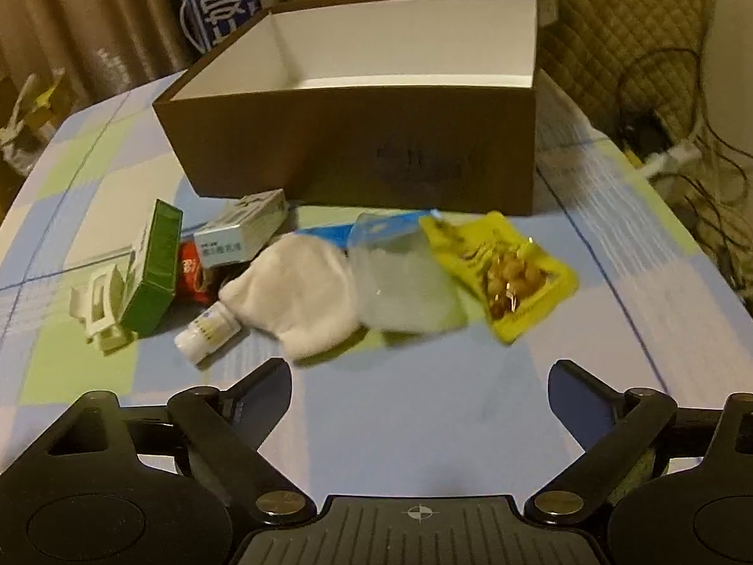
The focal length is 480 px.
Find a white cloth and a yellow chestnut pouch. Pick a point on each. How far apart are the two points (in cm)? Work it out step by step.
White cloth: pixel (295, 293), depth ≈ 30.5 cm
Yellow chestnut pouch: pixel (517, 282), depth ≈ 31.6 cm
Difference across the image ≈ 14.8 cm
Depth difference = 31.6 − 30.5 = 1.1 cm
Distance = √(difference across the image² + depth difference²) = √(14.8² + 1.1²) = 14.8 cm
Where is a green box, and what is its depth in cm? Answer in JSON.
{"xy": [151, 282], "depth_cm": 31.5}
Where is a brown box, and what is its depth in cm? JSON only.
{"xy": [380, 99], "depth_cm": 32.6}
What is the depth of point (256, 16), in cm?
51.1
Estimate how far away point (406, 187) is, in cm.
38.7
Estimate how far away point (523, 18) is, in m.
0.48
